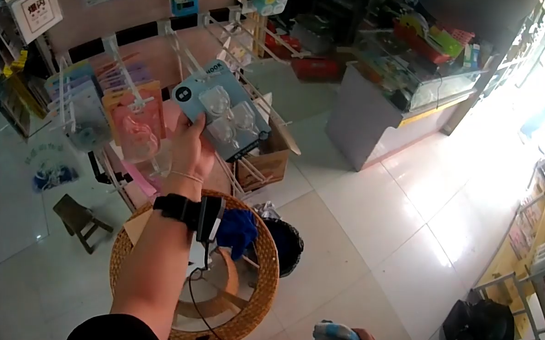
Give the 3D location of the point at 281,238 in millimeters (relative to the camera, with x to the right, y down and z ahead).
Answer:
(42, 299, 1227)

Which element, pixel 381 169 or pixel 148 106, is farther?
pixel 381 169

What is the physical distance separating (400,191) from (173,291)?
1.790 metres

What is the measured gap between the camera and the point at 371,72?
1.472 meters

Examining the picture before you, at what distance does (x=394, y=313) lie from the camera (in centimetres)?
129.8

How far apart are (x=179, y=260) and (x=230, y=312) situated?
30.54 inches

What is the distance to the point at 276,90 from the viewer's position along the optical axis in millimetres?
2204

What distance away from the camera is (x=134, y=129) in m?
0.425

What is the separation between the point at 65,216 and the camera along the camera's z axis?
1271 millimetres

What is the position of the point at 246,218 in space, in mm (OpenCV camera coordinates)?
(-86, 162, 927)

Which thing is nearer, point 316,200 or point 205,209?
point 205,209

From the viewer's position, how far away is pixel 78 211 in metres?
1.215

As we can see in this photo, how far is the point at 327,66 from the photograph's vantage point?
2.305 metres

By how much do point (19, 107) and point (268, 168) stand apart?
0.980 m

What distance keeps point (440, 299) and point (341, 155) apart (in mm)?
1145

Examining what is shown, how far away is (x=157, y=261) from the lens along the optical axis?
349mm

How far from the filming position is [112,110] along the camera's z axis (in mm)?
396

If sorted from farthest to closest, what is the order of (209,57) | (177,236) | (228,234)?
(228,234) > (209,57) > (177,236)

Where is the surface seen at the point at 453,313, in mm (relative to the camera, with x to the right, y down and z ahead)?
(1184, 826, 1341)

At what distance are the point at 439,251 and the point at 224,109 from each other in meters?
1.668

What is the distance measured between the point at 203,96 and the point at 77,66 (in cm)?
25.2

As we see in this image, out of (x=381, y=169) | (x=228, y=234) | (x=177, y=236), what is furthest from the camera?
(x=381, y=169)

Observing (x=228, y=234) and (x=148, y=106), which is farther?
(x=228, y=234)
